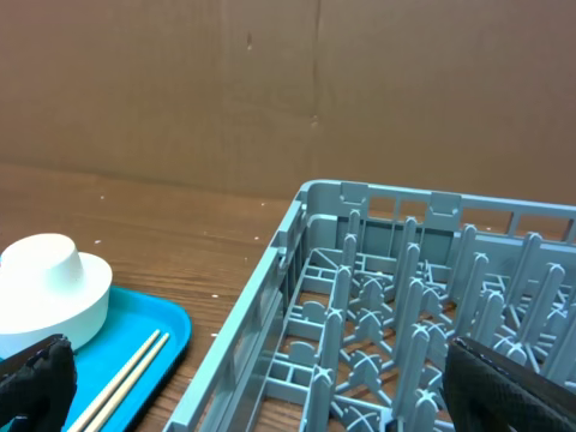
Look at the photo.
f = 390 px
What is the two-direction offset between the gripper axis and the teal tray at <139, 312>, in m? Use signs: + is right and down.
-0.120, 0.179
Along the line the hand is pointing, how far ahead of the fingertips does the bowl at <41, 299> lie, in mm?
188
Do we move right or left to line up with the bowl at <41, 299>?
left
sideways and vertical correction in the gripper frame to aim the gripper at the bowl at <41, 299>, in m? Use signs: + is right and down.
-0.180, 0.125
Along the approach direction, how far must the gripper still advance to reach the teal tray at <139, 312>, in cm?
24.0
